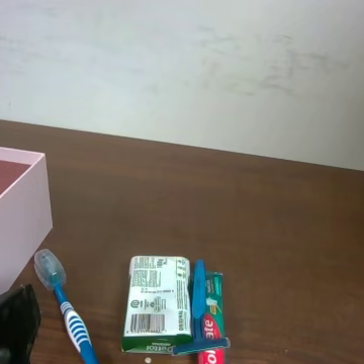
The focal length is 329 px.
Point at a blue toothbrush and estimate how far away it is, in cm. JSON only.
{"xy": [68, 307], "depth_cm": 26.6}
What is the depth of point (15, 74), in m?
0.58
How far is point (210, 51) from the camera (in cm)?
54.5
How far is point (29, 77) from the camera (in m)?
0.58
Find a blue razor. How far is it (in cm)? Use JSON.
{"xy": [198, 305], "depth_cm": 26.8}
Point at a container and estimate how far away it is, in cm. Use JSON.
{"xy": [27, 216], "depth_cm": 30.4}
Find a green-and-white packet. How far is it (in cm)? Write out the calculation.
Location: (156, 305)
Edge pixels: (126, 305), (189, 305)
Size in pixels = 189 − 126 = 63 px
Actual size ≈ 5.0 cm
Distance = focal length × actual size ÷ size in pixels = 329 × 5.0 ÷ 63 = 26.1 cm
